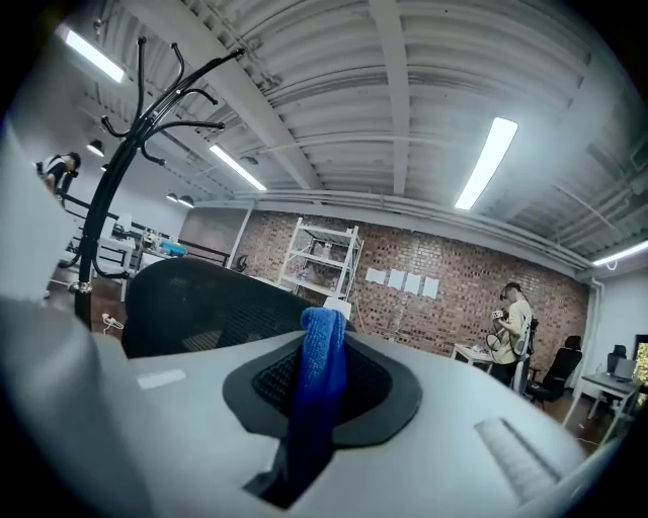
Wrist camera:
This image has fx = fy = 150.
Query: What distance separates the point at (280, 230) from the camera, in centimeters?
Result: roughly 349.6 centimeters
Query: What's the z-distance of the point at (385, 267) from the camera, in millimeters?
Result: roughly 2427 millimeters
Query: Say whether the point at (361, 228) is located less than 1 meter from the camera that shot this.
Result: no
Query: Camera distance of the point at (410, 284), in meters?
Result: roughly 2.217 meters
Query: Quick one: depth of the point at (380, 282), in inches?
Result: roughly 94.4 inches
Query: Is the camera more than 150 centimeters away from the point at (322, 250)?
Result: yes
